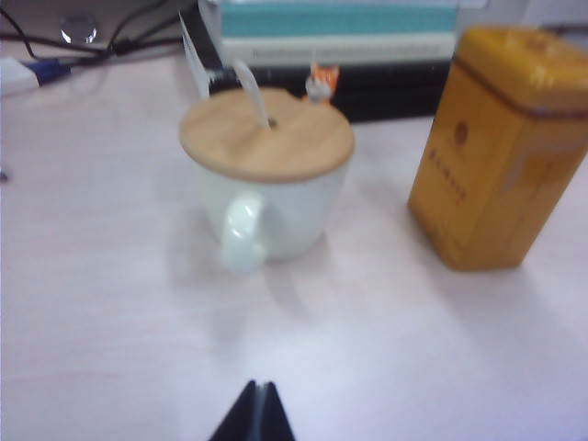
farther of the point at <443, 127> and the mug @ <267, 197>: point at <443, 127>
the point at <511, 94> camera range (cm): 21.6
real distance the mug @ <267, 197> to the point at <443, 127> (cm): 13.5
the point at <572, 152> / the point at <102, 242> distance (cm): 29.0
farthest of the point at <572, 152> and the point at <102, 242>: point at <102, 242>
viewer distance to the point at <94, 310> (cm): 23.8
range the point at <511, 94> to the point at <94, 310> (cm): 25.5
the point at <226, 232> depth estimate (cm): 20.9
